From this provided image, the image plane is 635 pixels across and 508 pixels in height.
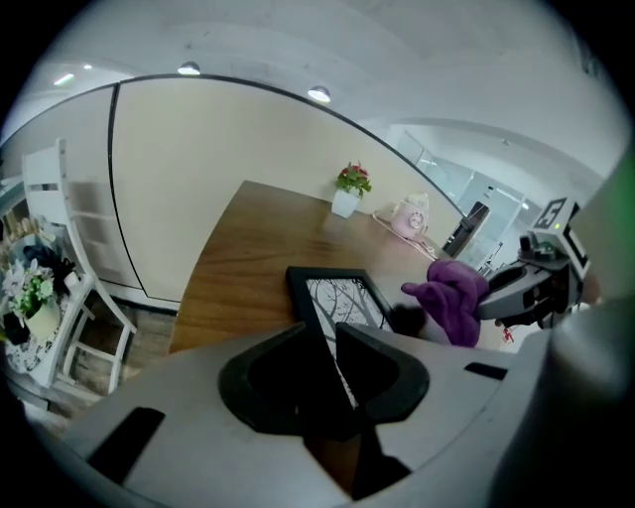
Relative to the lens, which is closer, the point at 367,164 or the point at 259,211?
the point at 259,211

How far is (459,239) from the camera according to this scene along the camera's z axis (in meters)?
1.199

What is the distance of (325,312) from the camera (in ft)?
0.449

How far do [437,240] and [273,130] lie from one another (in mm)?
1114

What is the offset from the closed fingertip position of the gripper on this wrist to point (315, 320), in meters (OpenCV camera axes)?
(-0.013, 0.007, 0.011)

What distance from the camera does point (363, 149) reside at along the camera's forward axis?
0.424 m

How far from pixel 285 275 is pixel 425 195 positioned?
1.760 ft

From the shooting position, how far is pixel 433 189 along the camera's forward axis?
1.969 feet

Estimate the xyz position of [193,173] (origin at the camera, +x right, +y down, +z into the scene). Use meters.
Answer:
(-0.364, -0.225, 0.321)

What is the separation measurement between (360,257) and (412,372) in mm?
237

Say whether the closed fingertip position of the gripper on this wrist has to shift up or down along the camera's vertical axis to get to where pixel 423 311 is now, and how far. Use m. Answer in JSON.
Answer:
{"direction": "down", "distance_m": 0.043}

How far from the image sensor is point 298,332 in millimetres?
90

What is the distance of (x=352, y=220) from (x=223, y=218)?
0.338m

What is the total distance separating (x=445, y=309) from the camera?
13.4cm

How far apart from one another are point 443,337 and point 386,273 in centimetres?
14.2

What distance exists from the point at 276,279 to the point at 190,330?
0.094 metres

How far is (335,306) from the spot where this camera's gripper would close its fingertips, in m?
0.038

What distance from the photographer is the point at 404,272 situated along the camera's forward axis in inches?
11.41

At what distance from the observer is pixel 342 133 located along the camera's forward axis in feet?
1.239

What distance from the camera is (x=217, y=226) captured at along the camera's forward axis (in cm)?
18.7

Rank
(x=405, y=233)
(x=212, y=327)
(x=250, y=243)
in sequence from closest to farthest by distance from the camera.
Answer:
(x=212, y=327) < (x=250, y=243) < (x=405, y=233)

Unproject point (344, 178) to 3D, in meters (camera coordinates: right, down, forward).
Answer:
(0.065, -0.201, 0.381)

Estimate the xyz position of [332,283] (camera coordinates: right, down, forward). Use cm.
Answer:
(1.4, 3.8, 17.2)

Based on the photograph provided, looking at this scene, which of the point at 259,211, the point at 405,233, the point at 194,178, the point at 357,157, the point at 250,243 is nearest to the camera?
the point at 250,243

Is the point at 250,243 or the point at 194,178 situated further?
the point at 194,178

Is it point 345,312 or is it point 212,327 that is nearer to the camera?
point 212,327

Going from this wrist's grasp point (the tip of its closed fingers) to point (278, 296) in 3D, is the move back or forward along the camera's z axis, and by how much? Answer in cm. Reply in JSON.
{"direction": "forward", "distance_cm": 3.1}
